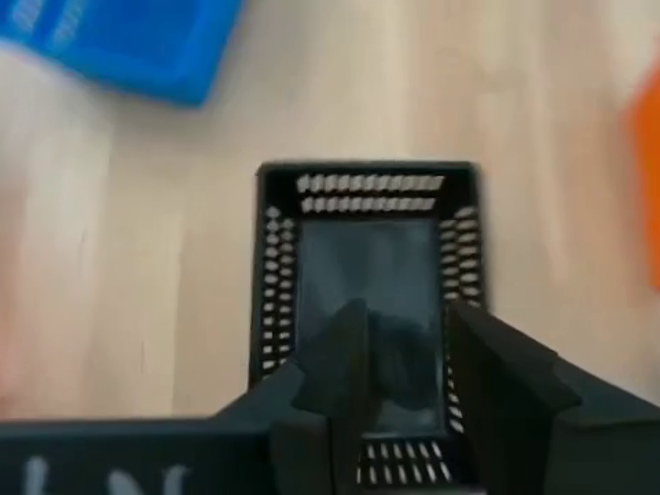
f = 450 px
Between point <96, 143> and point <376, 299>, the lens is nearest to point <376, 299>.
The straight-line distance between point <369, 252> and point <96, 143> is 184 mm.
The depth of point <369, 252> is 259 mm.
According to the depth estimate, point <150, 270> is 272 mm from the camera.
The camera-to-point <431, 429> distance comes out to 236 mm.
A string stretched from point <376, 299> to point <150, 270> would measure 133 mm.
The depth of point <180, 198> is 280 mm.
